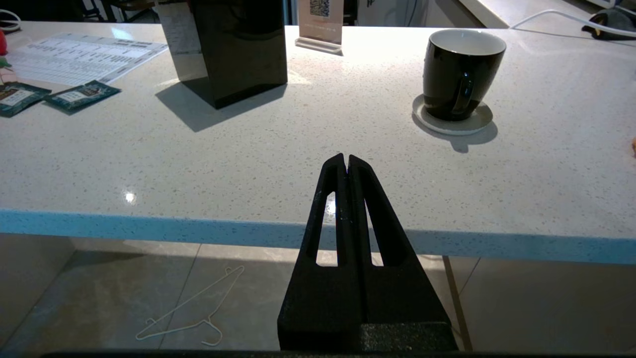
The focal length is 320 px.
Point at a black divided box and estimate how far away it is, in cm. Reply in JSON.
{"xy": [224, 33], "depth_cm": 42.6}
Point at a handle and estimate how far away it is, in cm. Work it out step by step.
Position in the image: (464, 93)
Opposite edges: (458, 114), (469, 74)
Size in pixels = √((469 − 458)² + (114 − 74)²) = 41 px
Real size ≈ 5.0 cm
Depth = focal length × real size / size in pixels = 320 × 5.0 / 41 = 39.0 cm
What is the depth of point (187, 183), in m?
0.365
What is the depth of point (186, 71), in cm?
50.8
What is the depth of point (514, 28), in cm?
75.0
